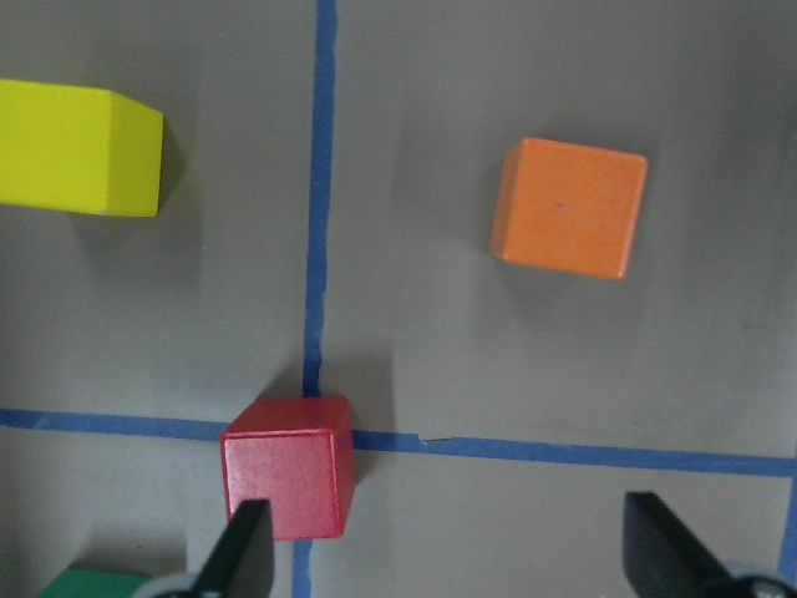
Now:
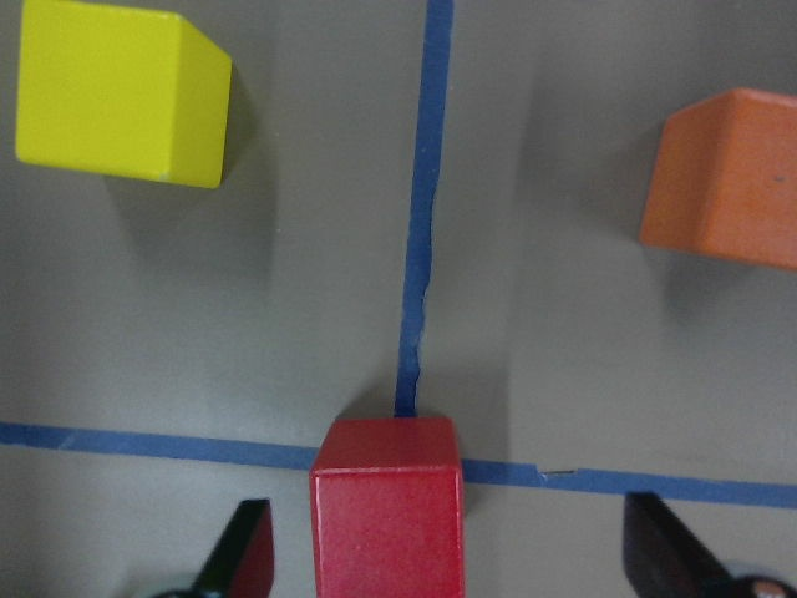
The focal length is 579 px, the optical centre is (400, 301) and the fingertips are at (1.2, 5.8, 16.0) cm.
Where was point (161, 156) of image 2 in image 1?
[99, 197]
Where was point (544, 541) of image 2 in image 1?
[428, 497]
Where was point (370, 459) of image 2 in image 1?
[269, 425]
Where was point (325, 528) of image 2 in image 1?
[233, 481]
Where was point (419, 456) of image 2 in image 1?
[307, 422]
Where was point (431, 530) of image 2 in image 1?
[315, 481]
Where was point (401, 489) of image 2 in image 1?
[291, 448]
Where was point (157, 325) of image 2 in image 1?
[110, 327]
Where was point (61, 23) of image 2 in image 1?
[21, 98]
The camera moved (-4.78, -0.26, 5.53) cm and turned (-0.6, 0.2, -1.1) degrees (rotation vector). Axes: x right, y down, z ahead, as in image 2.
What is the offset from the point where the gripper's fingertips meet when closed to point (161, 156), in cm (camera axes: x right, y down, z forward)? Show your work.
Match in image 1: (99, 197)
Lens distortion: small
Without the rotation = (99, 197) rotated by (0.6, -0.2, 1.1) degrees = (98, 185)
Disparity in x = 98 − 161 = -63 px
Pixels from centre = 98 − 400 = -302 px
Depth = (focal length × move right − pixels from centre × move ahead) / disparity = (579 × (-4.78) − (-302) × 5.53) / (-63) = (-2767.62 − (-1670.06)) / (-63) = -1097.56 / (-63) = 17.4 cm
Right of the camera = (x − centre x) × depth / focal length = (161 − 400) × 17.4 / 579 = -7.2 cm
Down from the camera = (y − centre y) × depth / focal length = (156 − 301) × 17.4 / 579 = -4.4 cm
Offset = (right, down, depth) − fingertips = (-7.2, -4.4, 17.4) − (1.2, 5.8, 16.0) = (-8.4, -10.2, 1.4) cm
Between the fingers? no
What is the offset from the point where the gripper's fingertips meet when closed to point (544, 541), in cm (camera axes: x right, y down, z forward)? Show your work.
Match in image 1: (428, 497)
Lens distortion: small
Without the rotation = (428, 497) rotated by (0.6, -0.2, 1.1) degrees = (422, 491)
Disparity in x = 422 − 544 = -122 px
Pixels from centre = 422 − 400 = 22 px
Depth = (focal length × move right − pixels from centre × move ahead) / disparity = (579 × (-4.78) − 22 × 5.53) / (-122) = (-2767.62 − 121.66) / (-122) = -2889.28 / (-122) = 23.7 cm
Right of the camera = (x − centre x) × depth / focal length = (544 − 400) × 23.7 / 579 = 5.9 cm
Down from the camera = (y − centre y) × depth / focal length = (541 − 301) × 23.7 / 579 = 9.8 cm
Offset = (right, down, depth) − fingertips = (5.9, 9.8, 23.7) − (1.2, 5.8, 16.0) = (4.7, 4.0, 7.7) cm
Between the fingers? no
